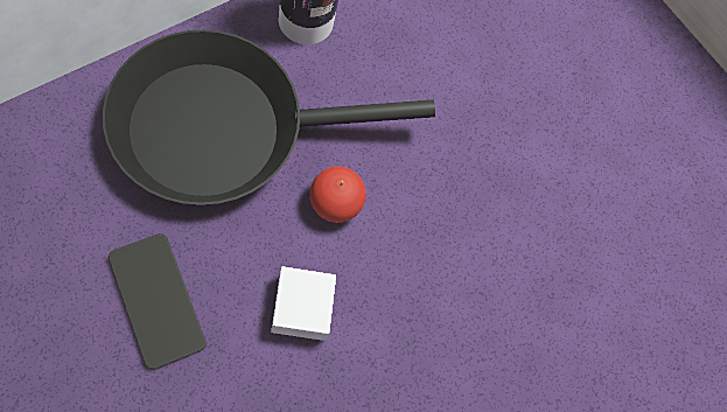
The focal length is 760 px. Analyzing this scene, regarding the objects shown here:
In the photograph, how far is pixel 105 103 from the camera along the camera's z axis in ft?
2.95

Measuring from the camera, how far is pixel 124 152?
0.90 m

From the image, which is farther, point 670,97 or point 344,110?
point 670,97

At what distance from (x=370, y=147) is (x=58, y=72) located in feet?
2.50

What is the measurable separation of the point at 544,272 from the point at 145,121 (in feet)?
1.75

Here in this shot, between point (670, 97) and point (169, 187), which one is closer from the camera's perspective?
point (169, 187)

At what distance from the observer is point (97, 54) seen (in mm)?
1443

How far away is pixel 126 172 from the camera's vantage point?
873mm

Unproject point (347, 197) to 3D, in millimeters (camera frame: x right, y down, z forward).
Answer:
(-20, -10, 891)

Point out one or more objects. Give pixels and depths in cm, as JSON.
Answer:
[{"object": "box", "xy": [303, 304], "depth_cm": 85.6}, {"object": "pan", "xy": [215, 117], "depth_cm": 96.0}, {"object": "phone", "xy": [156, 301], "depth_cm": 86.4}]

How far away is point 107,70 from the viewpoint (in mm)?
963

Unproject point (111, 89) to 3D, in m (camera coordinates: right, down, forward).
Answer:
(-0.309, -0.143, 0.908)

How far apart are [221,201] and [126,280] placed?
143mm

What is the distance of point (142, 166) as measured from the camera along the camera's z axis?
0.92 meters

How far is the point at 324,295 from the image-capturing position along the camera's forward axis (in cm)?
86.3

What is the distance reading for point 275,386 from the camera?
86.1 cm

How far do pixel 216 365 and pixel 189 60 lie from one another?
15.56 inches
